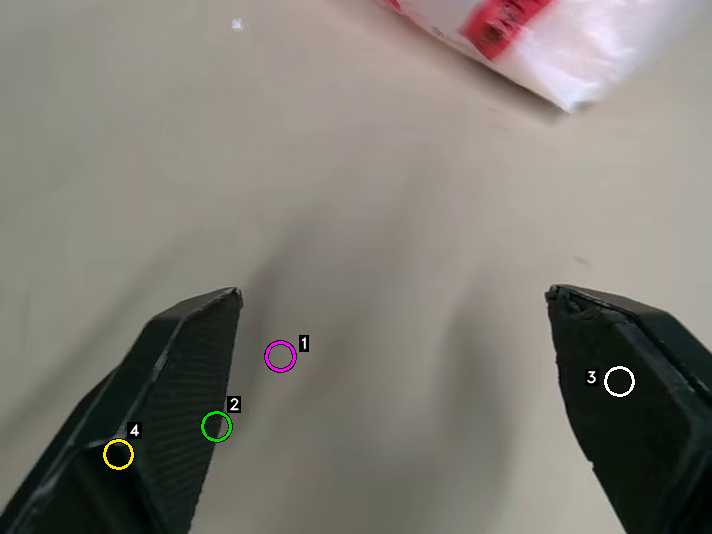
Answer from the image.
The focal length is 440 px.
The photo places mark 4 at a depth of 5.6 centimeters.
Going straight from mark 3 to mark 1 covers 8.1 centimeters.
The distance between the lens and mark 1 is 12.1 centimeters.
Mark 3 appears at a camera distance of 7.1 centimeters.
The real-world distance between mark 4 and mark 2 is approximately 2.8 centimeters.
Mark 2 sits 8.4 centimeters from the camera.
